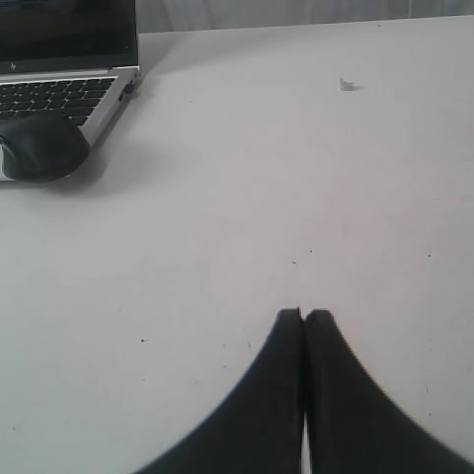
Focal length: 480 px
- approach-axis distance from the jaw tips to the black mouse at (45, 147) (mm): 266
- left or right from the jaws to the black mouse at (45, 147): left
